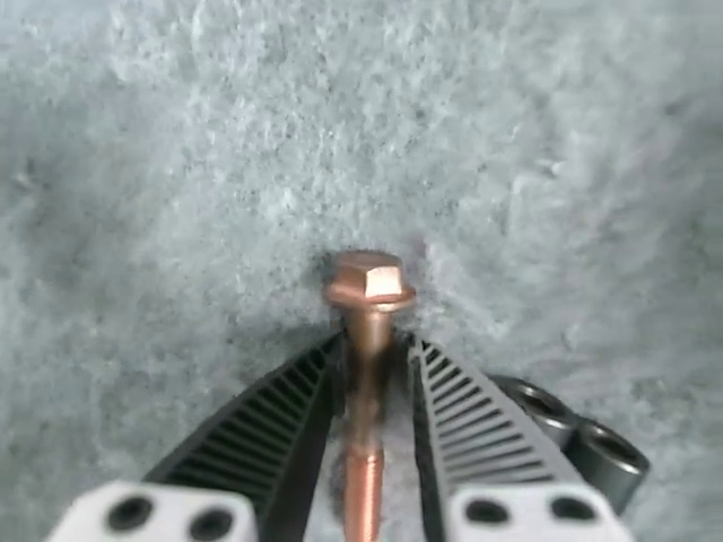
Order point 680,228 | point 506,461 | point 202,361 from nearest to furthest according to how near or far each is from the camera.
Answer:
point 506,461 < point 680,228 < point 202,361

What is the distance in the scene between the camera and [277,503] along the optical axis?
0.266 feet

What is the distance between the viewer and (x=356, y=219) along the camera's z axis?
0.117 m

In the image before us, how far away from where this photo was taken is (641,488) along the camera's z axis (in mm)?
119

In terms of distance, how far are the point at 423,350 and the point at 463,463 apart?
0.034 meters

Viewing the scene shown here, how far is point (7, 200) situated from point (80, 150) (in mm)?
26

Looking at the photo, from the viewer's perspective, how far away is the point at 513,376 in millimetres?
118

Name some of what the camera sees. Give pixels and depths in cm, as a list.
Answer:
- copper bolt (368, 296): 10.7 cm
- fuzzy grey table (168, 168): 12.3 cm

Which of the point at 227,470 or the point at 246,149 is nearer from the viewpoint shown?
the point at 227,470

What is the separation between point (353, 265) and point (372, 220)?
0.014m

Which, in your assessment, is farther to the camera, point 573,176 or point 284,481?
point 573,176

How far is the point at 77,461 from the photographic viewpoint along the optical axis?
0.143 meters

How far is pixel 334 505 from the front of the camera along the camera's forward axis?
133 mm

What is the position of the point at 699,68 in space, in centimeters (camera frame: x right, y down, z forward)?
(6.5, -3.9, 9.8)

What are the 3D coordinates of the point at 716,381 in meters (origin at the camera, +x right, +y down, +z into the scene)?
(0.077, 0.024, 0.111)

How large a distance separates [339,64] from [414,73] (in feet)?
0.054

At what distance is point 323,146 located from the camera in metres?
0.115

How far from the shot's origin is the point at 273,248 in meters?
0.122
